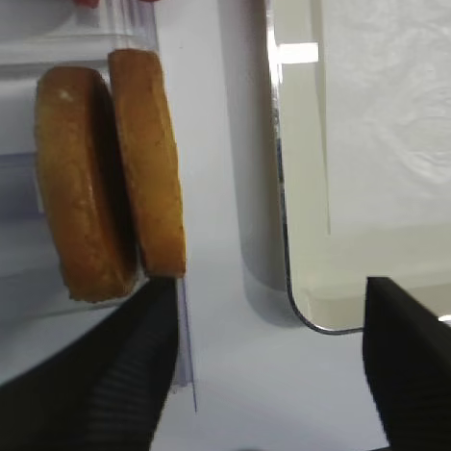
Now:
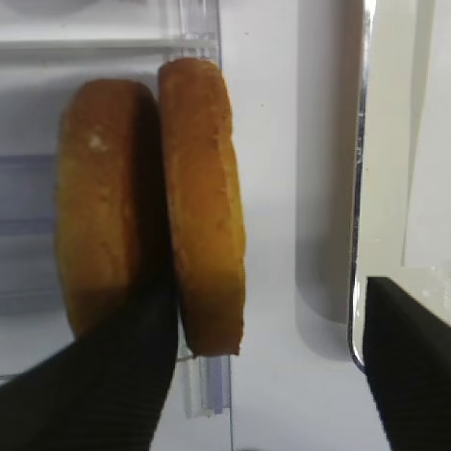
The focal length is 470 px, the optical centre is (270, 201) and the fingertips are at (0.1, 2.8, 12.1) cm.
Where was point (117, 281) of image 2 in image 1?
[84, 190]
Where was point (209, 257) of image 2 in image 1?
[150, 167]
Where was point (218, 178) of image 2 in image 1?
[154, 111]
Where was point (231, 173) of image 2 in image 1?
[163, 109]
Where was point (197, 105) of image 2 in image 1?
[137, 66]
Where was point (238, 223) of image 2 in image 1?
[170, 142]
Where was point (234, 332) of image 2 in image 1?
[175, 239]
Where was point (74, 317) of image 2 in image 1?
[52, 218]
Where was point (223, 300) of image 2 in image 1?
[163, 203]
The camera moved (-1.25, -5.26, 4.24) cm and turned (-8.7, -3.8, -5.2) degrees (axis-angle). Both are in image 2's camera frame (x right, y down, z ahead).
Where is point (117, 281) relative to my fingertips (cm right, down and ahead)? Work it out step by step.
Same point in image 1: (84, 190)
Lens distortion: small
With the camera's turn undone = (84, 190) rotated by (8.7, 3.8, 5.2) degrees = (121, 104)
Shift in y = 104 - 281 = -177 px
Pixels from centre = 104 - 201 = -97 px
Depth = (focal length * move down - pixels from centre * move ahead) / shift = (470 * (-5.26) - (-97) * 4.24) / (-177) = (-2472.2 - (-411.28)) / (-177) = -2060.92 / (-177) = 11.6 cm
Right of the camera = (x - centre x) * depth / focal length = (117 - 270) * 11.6 / 470 = -3.8 cm
Down from the camera = (y - centre y) * depth / focal length = (281 - 201) * 11.6 / 470 = 2.0 cm
Offset = (right, down, depth) - fingertips = (-3.8, 2.0, 11.6) - (0.1, 2.8, 12.1) = (-3.9, -0.8, -0.5) cm
Would closing now pinch that exact spot? maybe
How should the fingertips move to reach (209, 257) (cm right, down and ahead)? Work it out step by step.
Same point in image 1: (150, 167)
Lens distortion: small
With the camera's turn undone = (150, 167) rotated by (8.7, 3.8, 5.2) degrees = (187, 85)
Shift in y = 85 - 257 = -172 px
Pixels from centre = 85 - 201 = -116 px
Depth = (focal length * move down - pixels from centre * move ahead) / shift = (470 * (-5.26) - (-116) * 4.24) / (-172) = (-2472.2 - (-491.84)) / (-172) = -1980.36 / (-172) = 11.5 cm
Right of the camera = (x - centre x) * depth / focal length = (209 - 270) * 11.5 / 470 = -1.5 cm
Down from the camera = (y - centre y) * depth / focal length = (257 - 201) * 11.5 / 470 = 1.4 cm
Offset = (right, down, depth) - fingertips = (-1.5, 1.4, 11.5) - (0.1, 2.8, 12.1) = (-1.6, -1.4, -0.6) cm
Would closing now pinch that exact spot? maybe
